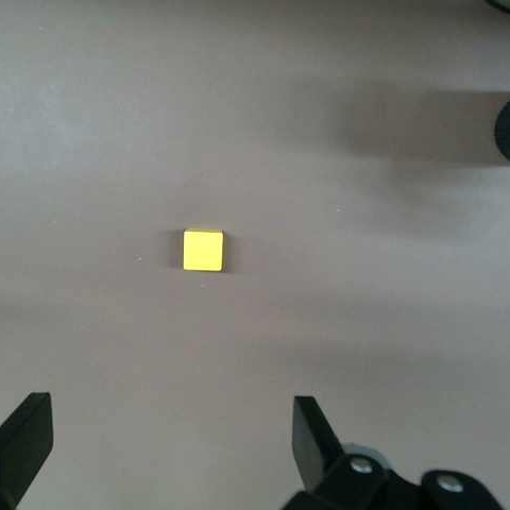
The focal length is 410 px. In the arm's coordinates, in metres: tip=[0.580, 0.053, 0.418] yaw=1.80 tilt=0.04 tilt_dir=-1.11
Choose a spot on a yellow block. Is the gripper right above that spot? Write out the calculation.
Yellow block: at (202, 243)
Where the gripper would land: (202, 266)
Offset right in the image ≈ 0.000 m
Offset up in the image ≈ 0.029 m
Image right, in the arm's axes = (cos(yaw), sin(yaw)) = (cos(1.80), sin(1.80)) = (-0.227, 0.974)
Image up, in the arm's axes = (-sin(yaw), cos(yaw)) = (-0.974, -0.227)
Move = offset right × image right + offset up × image up = 0.000 × (-0.227, 0.974) + 0.029 × (-0.974, -0.227) = (-0.028, -0.007) m
Goal = tip + move = (0.580, 0.053) + (-0.028, -0.007) = (0.552, 0.046) m
Length of the move = √((-0.028)² + (-0.007)²) = 0.029 m
Lined up (within 0.02 m)? 0.029 ≥ 0.02, so no
